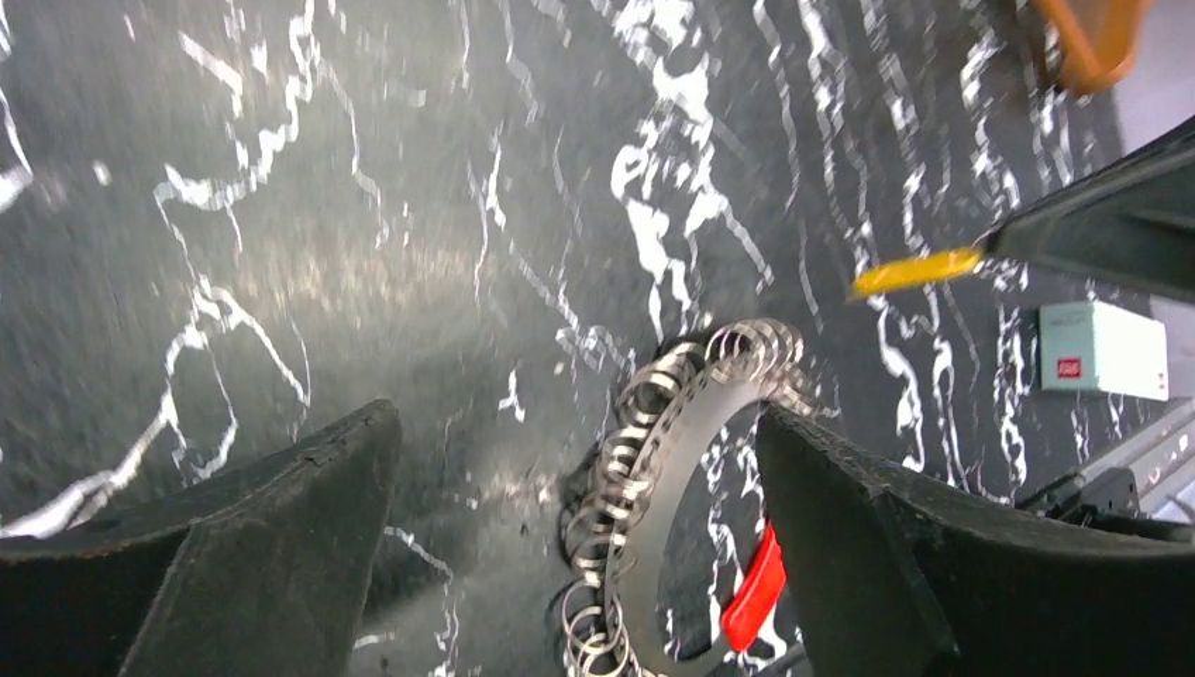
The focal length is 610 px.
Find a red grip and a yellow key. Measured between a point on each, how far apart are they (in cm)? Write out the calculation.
Red grip: at (744, 617), depth: about 24.2 cm
Yellow key: at (906, 274), depth: about 23.9 cm
Gap across the image: about 15.0 cm
Depth gap = 24.2 - 23.9 = 0.3 cm
Total distance = sqrt(gap across the image^2 + depth gap^2) = sqrt(15.0^2 + 0.3^2) = 15.0 cm
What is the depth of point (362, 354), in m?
0.178
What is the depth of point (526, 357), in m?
0.205
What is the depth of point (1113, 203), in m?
0.197
